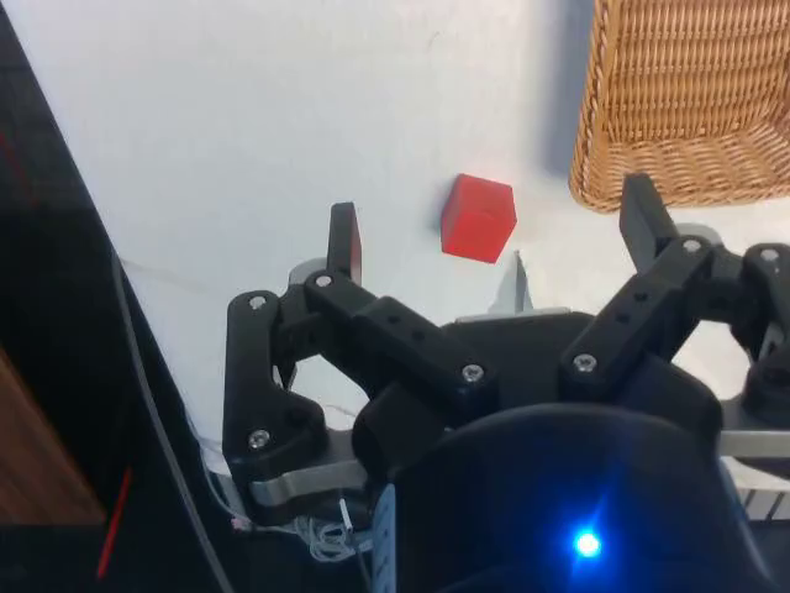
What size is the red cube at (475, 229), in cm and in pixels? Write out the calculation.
True size ≈ 6.7 cm
Edges: (468, 257), (489, 181)
Apparent size = √((489 − 468)² + (257 − 181)²) = 79 px
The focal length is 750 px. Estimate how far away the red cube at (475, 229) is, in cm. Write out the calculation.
Depth = focal length × true size ÷ apparent size = 750 × 6.7 ÷ 79 = 63.6 cm
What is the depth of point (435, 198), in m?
0.655
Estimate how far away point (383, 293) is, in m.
0.738
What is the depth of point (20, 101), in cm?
139.8
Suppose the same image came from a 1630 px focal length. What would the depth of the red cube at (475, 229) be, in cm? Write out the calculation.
Depth = focal length × true size ÷ apparent size = 1630 × 6.7 ÷ 79 = 138.2 cm
